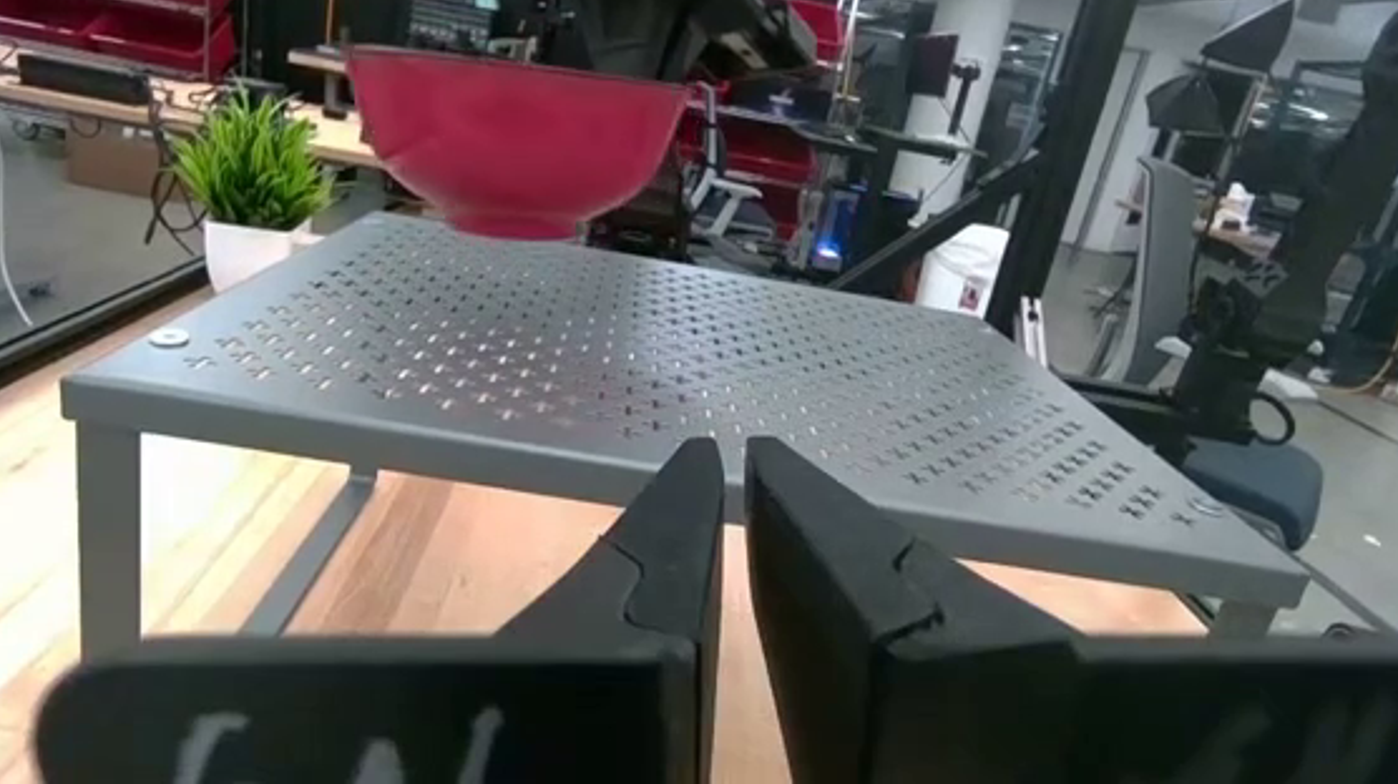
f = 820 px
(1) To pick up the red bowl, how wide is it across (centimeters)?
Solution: The width across the red bowl works out to 5.1cm.
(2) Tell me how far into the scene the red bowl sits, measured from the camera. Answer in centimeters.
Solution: From the viewpoint of this photo, the red bowl is 23.3cm away.
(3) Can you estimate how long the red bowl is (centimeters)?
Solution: A ruler laid along the red bowl would read about 8.9cm.
